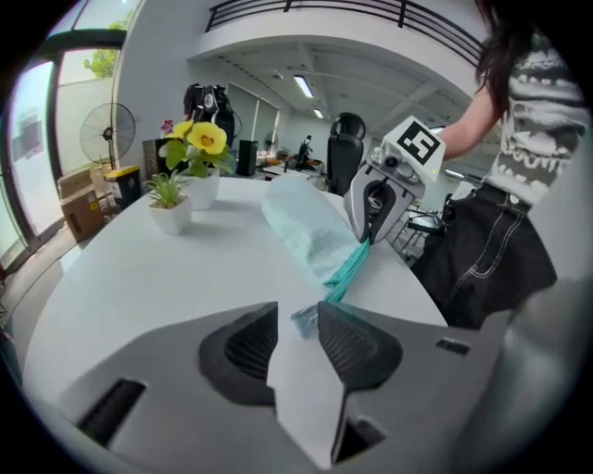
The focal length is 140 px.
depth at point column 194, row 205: 0.221 m
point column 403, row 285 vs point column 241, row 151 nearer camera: Point column 403, row 285
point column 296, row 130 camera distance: 4.446 m
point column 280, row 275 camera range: 0.170 m
